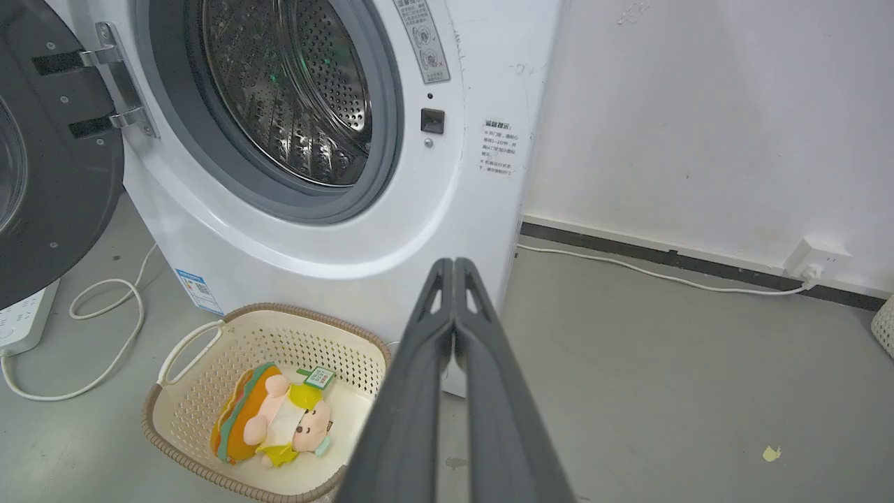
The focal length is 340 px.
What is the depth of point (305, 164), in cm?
50.8
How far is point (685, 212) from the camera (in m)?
0.80
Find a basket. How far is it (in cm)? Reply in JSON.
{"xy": [281, 334], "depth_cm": 58.2}
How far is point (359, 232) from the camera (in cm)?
44.2
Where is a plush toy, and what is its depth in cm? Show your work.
Position in the image: (274, 423)
Edges: (228, 401), (322, 453)
Span in pixels = √((322 − 228)² + (453 − 401)²) = 107 px
Physical span ≈ 15.8 cm
Distance from the camera = focal length × physical span / span in pixels = 340 × 15.8 / 107 = 50.2 cm
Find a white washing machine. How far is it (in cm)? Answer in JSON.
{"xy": [324, 119], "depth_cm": 44.8}
